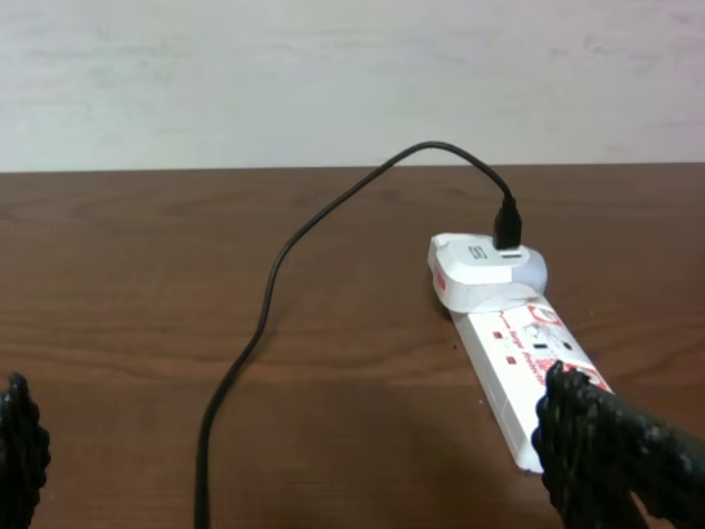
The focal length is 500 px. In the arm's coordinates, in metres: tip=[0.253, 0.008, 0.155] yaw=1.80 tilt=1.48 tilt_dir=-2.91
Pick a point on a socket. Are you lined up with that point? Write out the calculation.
Socket: pixel (524, 344)
Spot straight below the gripper: below the image
Error right in the image ≈ 0.142 m
Error up in the image ≈ 0.168 m
Image right, in the arm's axes = (cos(yaw), sin(yaw)) = (cos(1.80), sin(1.80)) = (-0.227, 0.974)
Image up, in the arm's axes = (-sin(yaw), cos(yaw)) = (-0.974, -0.227)
Move = error right × image right + error up × image up = 0.142 × (-0.227, 0.974) + 0.168 × (-0.974, -0.227) = (-0.196, 0.100) m
Goal = tip + move = (0.253, 0.008) + (-0.196, 0.100) = (0.057, 0.108) m
Length of the move = √((-0.196)² + 0.100²) = 0.220 m
Lined up (within 0.02 m)? 0.220 ≥ 0.02, so no
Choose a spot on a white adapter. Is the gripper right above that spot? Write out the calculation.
White adapter: pixel (486, 266)
Spot straight below the gripper: below the image
Error right in the image ≈ 0.130 m
Error up in the image ≈ 0.213 m
Image right, in the arm's axes = (cos(yaw), sin(yaw)) = (cos(1.80), sin(1.80)) = (-0.227, 0.974)
Image up, in the arm's axes = (-sin(yaw), cos(yaw)) = (-0.974, -0.227)
Move = error right × image right + error up × image up = 0.130 × (-0.227, 0.974) + 0.213 × (-0.974, -0.227) = (-0.237, 0.078) m
Goal = tip + move = (0.253, 0.008) + (-0.237, 0.078) = (0.016, 0.086) m
Length of the move = √((-0.237)² + 0.078²) = 0.250 m
Lined up (within 0.02 m)? 0.250 ≥ 0.02, so no
